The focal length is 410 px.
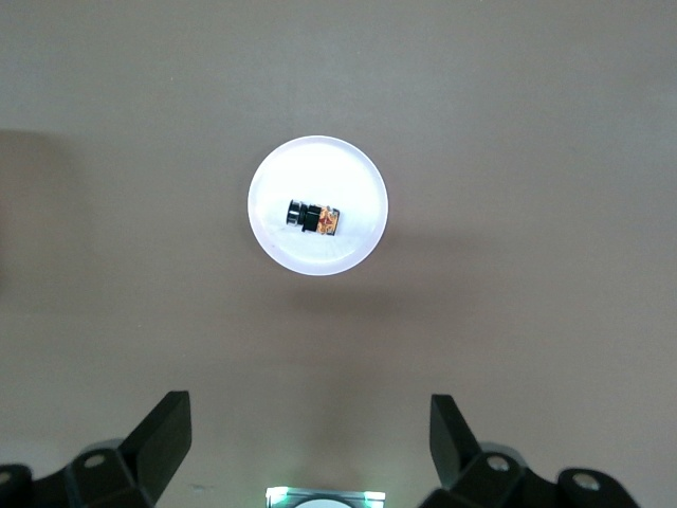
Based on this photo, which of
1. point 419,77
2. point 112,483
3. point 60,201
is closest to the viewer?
point 112,483

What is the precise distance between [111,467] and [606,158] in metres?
0.629

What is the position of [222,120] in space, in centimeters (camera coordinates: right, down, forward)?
(-15.6, -17.8, 53.6)

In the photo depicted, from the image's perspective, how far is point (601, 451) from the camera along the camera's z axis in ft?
2.119

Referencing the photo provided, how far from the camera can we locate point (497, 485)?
9.7 cm

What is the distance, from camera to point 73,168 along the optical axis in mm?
552

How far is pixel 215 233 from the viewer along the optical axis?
0.572 m

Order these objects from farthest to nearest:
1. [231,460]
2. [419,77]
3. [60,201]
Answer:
1. [231,460]
2. [60,201]
3. [419,77]

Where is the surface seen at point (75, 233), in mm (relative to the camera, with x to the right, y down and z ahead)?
(-375, -32, 573)

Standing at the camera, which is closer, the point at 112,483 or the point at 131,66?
the point at 112,483

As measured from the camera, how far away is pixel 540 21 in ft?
1.653

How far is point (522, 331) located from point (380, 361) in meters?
0.213

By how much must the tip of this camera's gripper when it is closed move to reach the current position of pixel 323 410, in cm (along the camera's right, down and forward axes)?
(-1.7, 18.0, 47.0)

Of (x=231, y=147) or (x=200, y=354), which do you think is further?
(x=200, y=354)

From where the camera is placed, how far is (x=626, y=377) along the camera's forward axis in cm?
61.5

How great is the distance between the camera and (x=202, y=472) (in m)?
0.665

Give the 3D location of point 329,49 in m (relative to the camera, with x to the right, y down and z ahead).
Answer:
(-0.015, -0.261, 0.515)

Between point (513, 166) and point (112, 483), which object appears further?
point (513, 166)

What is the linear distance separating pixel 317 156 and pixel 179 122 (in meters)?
0.188

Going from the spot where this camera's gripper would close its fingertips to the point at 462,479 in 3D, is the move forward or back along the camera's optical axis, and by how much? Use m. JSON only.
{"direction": "back", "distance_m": 0.063}

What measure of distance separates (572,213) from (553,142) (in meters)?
0.101

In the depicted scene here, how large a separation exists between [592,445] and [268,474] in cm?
52.2

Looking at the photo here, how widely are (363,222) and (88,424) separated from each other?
542 mm

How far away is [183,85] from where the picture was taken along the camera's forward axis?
0.526 meters

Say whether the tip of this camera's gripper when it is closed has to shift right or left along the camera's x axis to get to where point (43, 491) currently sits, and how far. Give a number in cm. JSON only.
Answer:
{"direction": "left", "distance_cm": 6.3}

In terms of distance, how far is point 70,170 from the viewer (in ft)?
1.815

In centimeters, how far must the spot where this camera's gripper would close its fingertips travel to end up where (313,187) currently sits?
41.9
